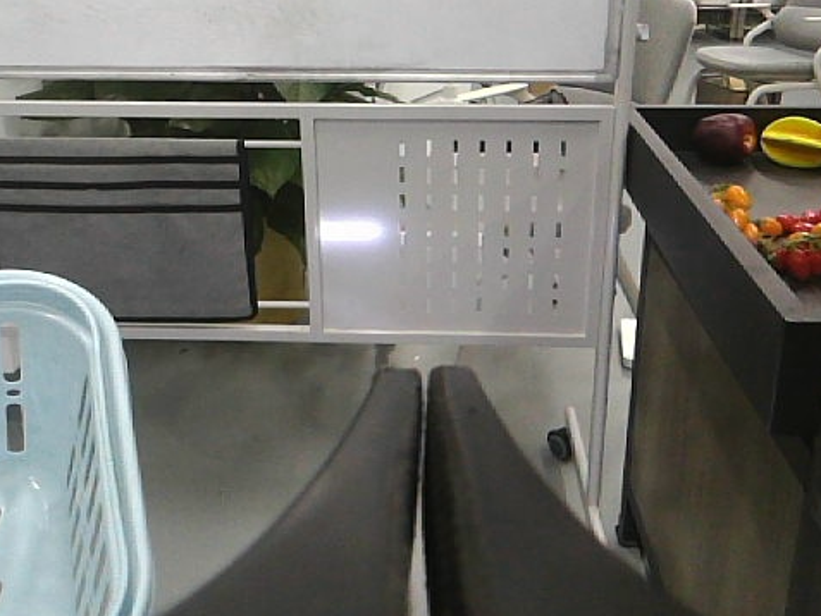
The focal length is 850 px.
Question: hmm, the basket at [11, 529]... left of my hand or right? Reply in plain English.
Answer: The basket at [11, 529] lies to the gripper's left.

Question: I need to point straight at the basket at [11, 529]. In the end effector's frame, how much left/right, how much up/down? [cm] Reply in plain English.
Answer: The in-plane displacement from the gripper axis to the basket at [11, 529] amounts to 21.0 cm left and 23.8 cm down.

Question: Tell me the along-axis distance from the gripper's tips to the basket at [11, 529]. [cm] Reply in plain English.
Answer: The fingertips would draw level with the basket at [11, 529] after a forward move of 25.8 cm.

